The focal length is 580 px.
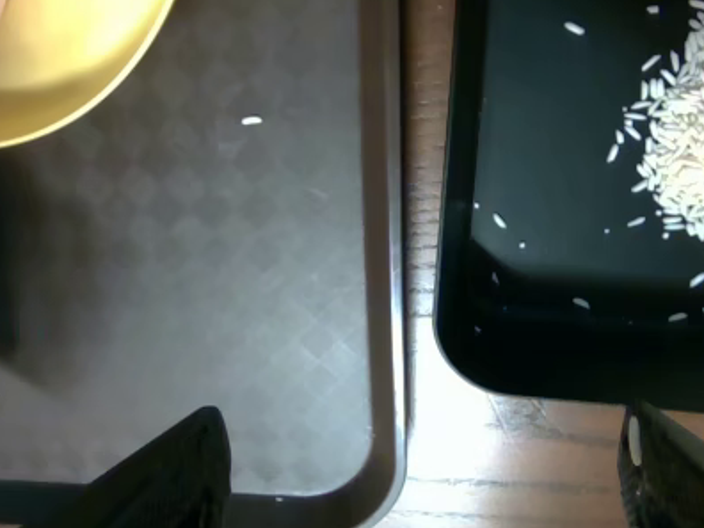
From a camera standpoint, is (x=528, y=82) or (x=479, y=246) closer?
(x=528, y=82)

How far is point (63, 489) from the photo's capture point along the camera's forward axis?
0.28m

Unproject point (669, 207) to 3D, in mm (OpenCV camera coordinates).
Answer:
(107, -19, 184)

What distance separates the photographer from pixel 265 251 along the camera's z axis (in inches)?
8.59

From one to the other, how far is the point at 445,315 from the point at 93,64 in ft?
0.47

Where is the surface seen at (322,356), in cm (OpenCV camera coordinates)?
(-1.1, 3.6, 23.1)

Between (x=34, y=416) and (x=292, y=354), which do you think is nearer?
(x=292, y=354)

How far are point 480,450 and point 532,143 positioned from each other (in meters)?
0.13

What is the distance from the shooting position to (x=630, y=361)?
0.19 metres

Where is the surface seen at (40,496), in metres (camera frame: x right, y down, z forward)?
(-0.140, 0.105, 0.279)

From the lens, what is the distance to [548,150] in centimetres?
18.6

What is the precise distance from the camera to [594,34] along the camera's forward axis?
0.17 meters

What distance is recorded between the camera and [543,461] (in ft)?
0.77

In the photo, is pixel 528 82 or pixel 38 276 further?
pixel 38 276

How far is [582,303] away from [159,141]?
6.38 inches

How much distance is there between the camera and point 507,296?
0.21 m

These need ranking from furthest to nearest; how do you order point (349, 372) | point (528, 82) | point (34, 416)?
point (34, 416), point (349, 372), point (528, 82)

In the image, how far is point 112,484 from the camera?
73 millimetres

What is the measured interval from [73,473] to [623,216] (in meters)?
0.26

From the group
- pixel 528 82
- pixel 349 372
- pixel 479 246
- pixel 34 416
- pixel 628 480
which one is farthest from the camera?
pixel 34 416

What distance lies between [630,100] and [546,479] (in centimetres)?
15.5

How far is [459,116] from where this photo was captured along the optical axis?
183 millimetres

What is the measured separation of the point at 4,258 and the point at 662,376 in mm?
247
